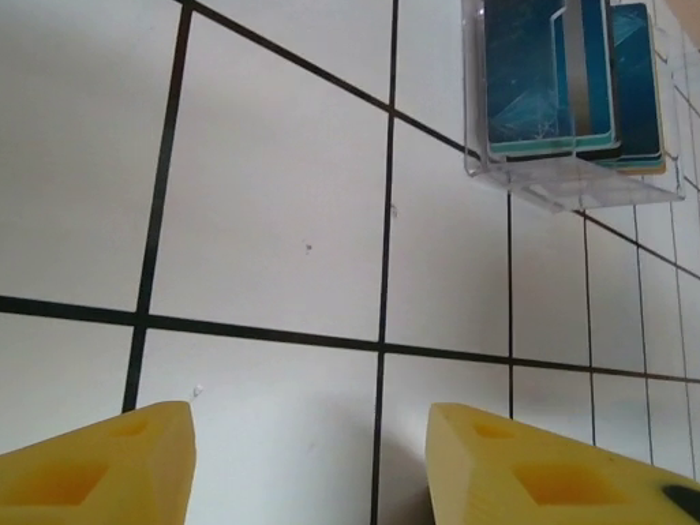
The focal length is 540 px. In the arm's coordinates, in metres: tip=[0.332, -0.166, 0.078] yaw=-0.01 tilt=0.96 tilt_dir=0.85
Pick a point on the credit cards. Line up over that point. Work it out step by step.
Credit cards: pixel (528, 64)
Where the gripper would land: (134, 398)
Offset right in the image ≈ 0.180 m
Offset up in the image ≈ 0.149 m
Image right, in the arm's axes = (cos(yaw), sin(yaw)) = (cos(-0.01), sin(-0.01)) = (1.000, -0.010)
Image up, in the arm's axes = (-sin(yaw), cos(yaw)) = (0.010, 1.000)
Move = offset right * image right + offset up * image up = 0.180 * (1.000, -0.010) + 0.149 * (0.010, 1.000) = (0.181, 0.147) m
New position = tip + move = (0.332, -0.166) + (0.181, 0.147) = (0.513, -0.019) m
Distance to move = sqrt(0.181^2 + 0.147^2) = 0.233 m
Already lined up (within 0.02 m)? 0.233 >= 0.02, so no
